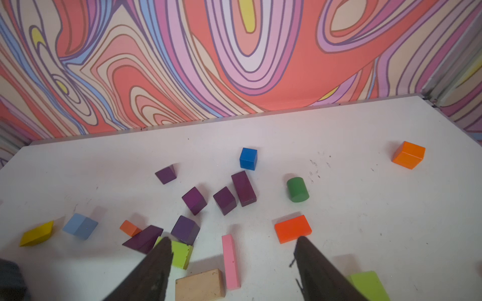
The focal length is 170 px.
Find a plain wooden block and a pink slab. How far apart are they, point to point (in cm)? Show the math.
Plain wooden block: at (201, 286), depth ≈ 22.1 cm
Pink slab: at (233, 284), depth ≈ 21.9 cm
Offset in the image plane ≈ 4.2 cm
Depth offset = 22.1 - 21.9 = 0.2 cm
Distance = sqrt(offset in the image plane^2 + depth offset^2) = sqrt(4.2^2 + 0.2^2) = 4.2 cm
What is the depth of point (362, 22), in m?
0.346
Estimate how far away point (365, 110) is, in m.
0.419
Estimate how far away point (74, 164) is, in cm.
44.0
